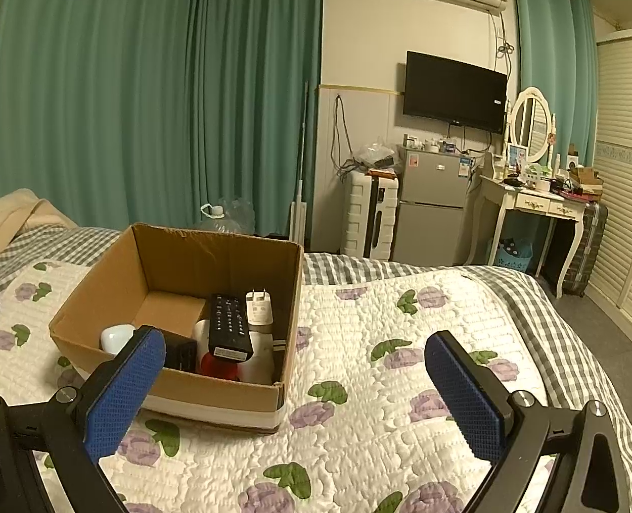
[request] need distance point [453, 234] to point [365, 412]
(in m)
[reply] Somewhere around 1.70 m.
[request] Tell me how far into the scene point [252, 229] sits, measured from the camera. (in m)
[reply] The camera is 2.20 m from point [252, 229].
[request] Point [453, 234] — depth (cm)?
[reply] Approximately 175 cm.
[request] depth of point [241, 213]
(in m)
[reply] Somewhere near 2.07 m.
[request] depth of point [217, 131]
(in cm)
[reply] Somewhere near 207 cm.
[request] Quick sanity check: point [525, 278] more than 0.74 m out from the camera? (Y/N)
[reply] N.
